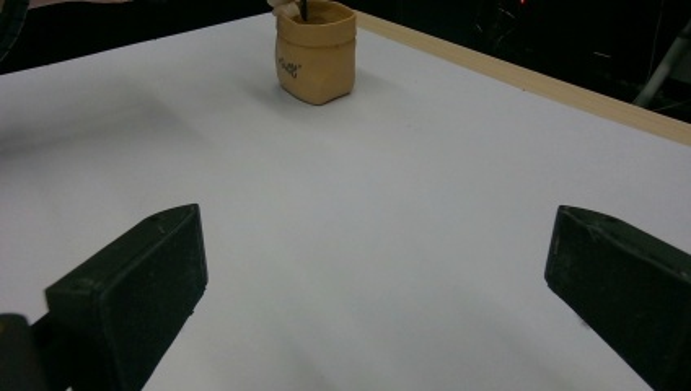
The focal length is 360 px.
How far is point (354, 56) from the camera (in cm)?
33.9
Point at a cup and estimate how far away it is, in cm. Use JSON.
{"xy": [316, 52], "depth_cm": 31.2}
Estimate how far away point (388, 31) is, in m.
0.552
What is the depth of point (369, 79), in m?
0.391
